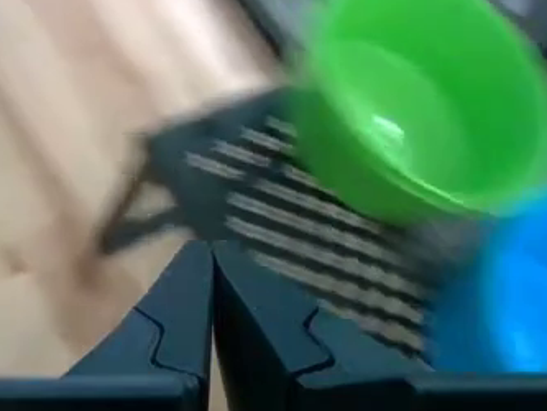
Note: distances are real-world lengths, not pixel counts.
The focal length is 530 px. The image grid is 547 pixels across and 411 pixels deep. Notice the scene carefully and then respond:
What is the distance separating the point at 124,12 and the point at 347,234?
298 mm

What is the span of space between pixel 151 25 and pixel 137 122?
0.324 feet

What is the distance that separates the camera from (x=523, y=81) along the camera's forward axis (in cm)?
26.6

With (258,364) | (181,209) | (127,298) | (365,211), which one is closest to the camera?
(258,364)

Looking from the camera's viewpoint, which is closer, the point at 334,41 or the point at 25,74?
the point at 334,41

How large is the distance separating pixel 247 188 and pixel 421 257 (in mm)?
88

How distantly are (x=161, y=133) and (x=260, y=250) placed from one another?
64 millimetres

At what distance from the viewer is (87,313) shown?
32.7 centimetres

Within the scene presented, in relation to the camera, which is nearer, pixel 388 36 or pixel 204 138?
pixel 204 138

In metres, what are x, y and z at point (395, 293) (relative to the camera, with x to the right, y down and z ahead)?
(0.050, 0.037, 0.246)

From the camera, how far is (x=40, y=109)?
363 millimetres

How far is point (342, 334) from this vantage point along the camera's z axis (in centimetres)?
7.2

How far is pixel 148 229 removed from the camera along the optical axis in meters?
0.366

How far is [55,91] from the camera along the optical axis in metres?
0.374

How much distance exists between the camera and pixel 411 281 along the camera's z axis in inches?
9.94

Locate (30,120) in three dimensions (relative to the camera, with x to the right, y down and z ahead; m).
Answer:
(-0.173, -0.060, 0.356)

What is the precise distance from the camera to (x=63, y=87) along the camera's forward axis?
0.377 meters

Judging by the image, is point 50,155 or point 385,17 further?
point 50,155

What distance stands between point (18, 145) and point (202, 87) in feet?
0.518

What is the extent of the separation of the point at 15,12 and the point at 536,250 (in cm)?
37.7

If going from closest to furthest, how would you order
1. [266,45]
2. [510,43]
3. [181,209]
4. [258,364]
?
[258,364]
[181,209]
[510,43]
[266,45]

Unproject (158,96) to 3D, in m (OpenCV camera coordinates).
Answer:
(-0.091, -0.087, 0.413)

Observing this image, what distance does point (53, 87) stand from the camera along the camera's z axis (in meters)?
0.374
